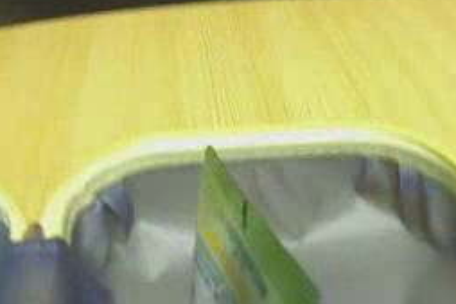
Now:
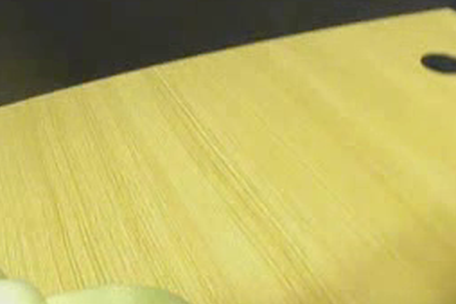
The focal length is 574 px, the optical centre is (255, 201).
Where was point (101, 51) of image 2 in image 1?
out of view
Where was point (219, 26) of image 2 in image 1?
out of view
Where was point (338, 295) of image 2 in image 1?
out of view
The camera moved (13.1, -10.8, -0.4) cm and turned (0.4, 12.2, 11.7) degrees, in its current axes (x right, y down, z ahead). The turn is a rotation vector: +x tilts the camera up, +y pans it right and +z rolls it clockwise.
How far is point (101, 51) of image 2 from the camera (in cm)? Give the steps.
In image 1: out of view, so can't triangulate
Depth by eye ≈ 58.6 cm
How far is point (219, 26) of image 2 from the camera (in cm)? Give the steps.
In image 1: out of view, so can't triangulate
Depth by eye ≈ 62.3 cm
